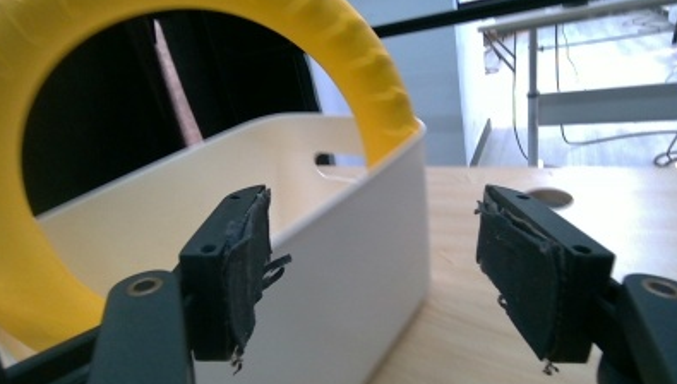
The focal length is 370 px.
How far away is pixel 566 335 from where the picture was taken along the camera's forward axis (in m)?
0.071

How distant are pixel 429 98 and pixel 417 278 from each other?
1.515 meters

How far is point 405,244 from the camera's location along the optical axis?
26.4 centimetres

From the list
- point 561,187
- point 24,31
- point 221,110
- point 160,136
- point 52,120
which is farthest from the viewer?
point 221,110

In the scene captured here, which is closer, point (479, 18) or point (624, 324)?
point (624, 324)

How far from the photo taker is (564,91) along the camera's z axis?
4.899ft

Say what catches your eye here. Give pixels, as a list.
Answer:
- ring (357, 62)

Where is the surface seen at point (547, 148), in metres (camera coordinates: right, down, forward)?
(1.100, -0.230, 1.937)

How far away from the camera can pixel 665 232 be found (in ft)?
1.051

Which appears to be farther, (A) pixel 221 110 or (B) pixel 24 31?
(A) pixel 221 110

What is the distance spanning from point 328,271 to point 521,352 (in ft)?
0.504

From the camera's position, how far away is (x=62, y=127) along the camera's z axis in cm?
109.1

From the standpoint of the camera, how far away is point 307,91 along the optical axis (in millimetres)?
1403

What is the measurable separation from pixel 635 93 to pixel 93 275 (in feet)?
5.912

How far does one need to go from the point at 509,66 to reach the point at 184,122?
7.649 ft

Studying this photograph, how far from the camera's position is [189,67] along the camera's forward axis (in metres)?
1.423

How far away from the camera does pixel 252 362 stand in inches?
6.60

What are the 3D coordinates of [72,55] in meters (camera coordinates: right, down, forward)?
(-0.787, -0.405, 1.101)
